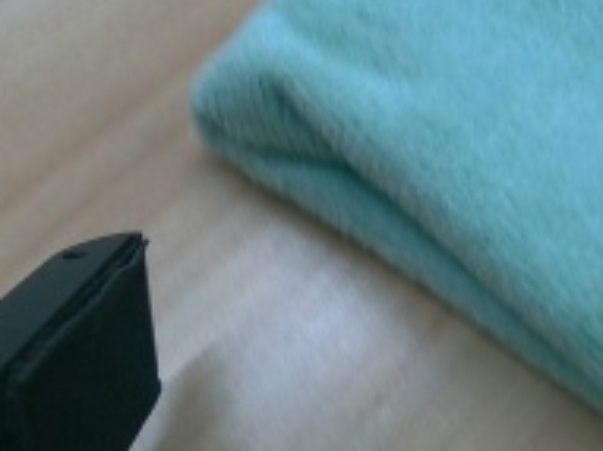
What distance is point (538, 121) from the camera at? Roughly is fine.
4 in.

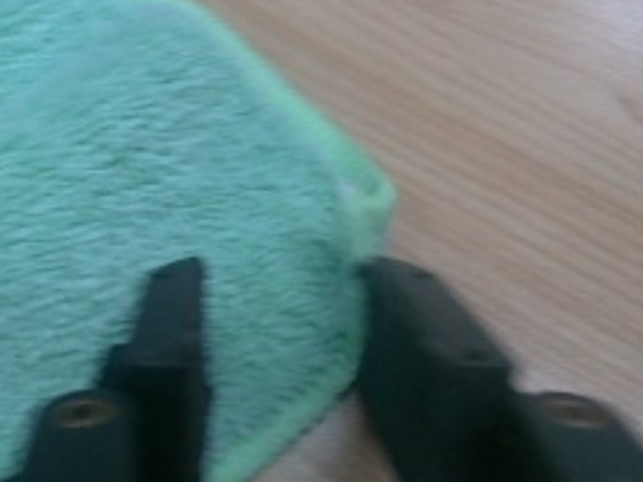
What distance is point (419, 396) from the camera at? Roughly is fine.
3 in.

